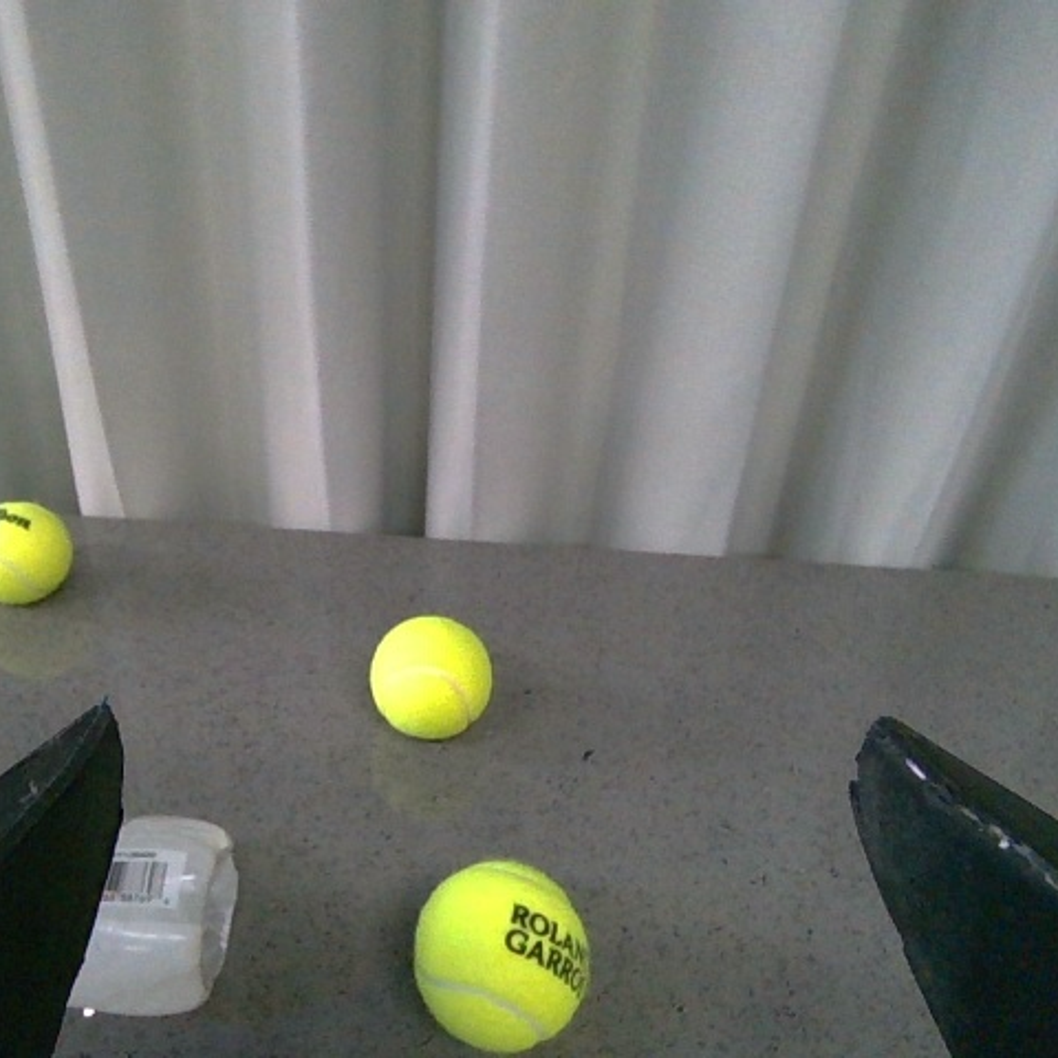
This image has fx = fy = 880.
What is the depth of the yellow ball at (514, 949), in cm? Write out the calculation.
Real size ≈ 6.6 cm
Edges: (422, 996), (578, 918)
Apparent size = sqrt((578 - 422)^2 + (996 - 918)^2) = 174 px
Depth = focal length * real size / apparent size = 880 * 6.6 / 174 = 33.4 cm
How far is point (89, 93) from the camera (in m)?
0.532
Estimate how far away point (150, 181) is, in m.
0.574
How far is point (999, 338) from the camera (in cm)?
57.0
